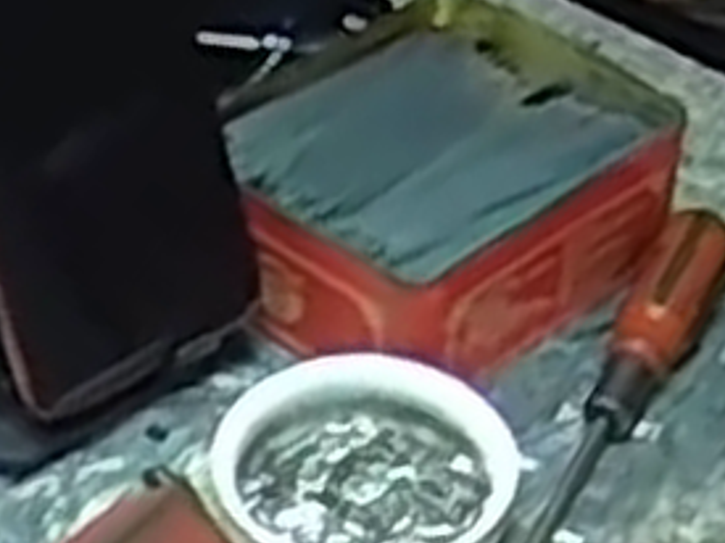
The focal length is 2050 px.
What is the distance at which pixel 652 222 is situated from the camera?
596 mm

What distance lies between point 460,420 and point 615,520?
0.048 meters

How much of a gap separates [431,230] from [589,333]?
61 millimetres

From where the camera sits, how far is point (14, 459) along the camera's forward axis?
52.7 centimetres

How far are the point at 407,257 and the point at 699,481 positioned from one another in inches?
3.83

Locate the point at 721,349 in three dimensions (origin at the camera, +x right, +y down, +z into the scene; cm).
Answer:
(10.2, 2.2, 58.3)

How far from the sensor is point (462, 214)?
0.567 metres

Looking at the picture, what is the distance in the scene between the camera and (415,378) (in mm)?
526

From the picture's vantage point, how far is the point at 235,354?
57.7 centimetres

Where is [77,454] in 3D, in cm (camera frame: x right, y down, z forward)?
(-7.4, 4.8, 53.5)

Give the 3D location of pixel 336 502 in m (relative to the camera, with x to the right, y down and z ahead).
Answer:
(-0.007, 0.058, 0.516)

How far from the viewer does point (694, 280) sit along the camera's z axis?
1.901 ft

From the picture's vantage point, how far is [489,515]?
1.662 ft

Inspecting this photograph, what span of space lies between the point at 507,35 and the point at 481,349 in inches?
4.65

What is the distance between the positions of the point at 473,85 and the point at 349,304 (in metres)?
0.119

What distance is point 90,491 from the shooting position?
1.740 ft

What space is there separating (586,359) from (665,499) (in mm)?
54

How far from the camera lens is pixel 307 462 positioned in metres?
0.526
